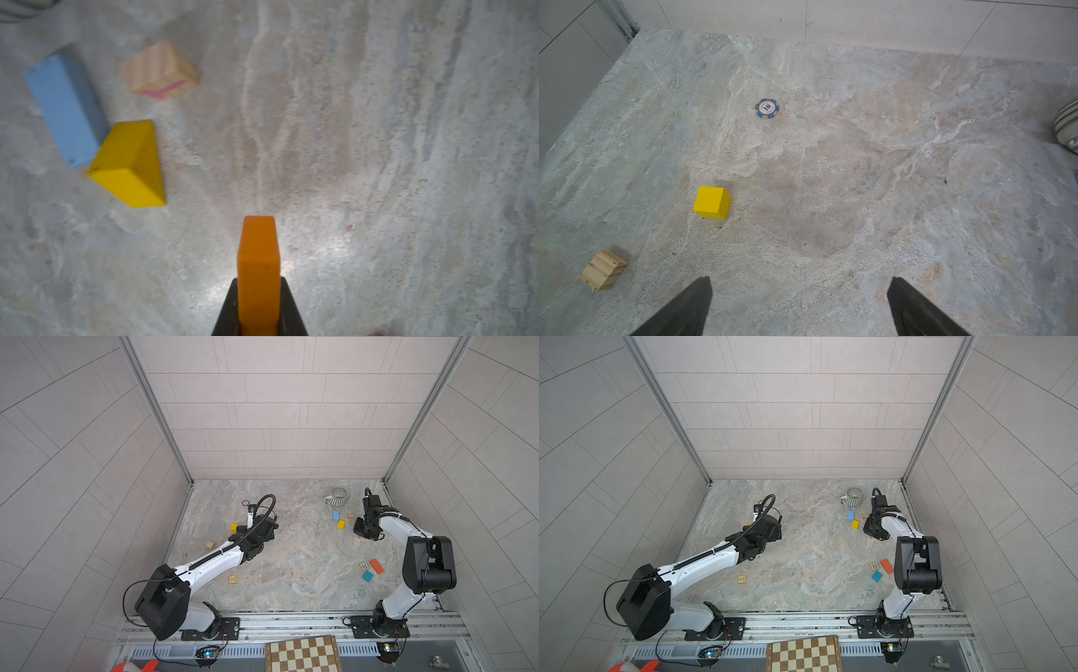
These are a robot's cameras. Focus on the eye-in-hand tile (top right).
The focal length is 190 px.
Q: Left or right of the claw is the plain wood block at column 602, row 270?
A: left
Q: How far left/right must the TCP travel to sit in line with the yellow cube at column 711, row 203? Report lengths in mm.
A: left: 101 mm
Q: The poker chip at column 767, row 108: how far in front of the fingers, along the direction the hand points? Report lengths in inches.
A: 10.8 in
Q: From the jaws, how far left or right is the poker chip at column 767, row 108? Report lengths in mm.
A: left: 50 mm
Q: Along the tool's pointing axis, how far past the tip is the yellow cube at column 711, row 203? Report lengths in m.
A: 0.129 m
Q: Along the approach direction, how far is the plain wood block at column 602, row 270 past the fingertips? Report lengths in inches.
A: 3.4 in
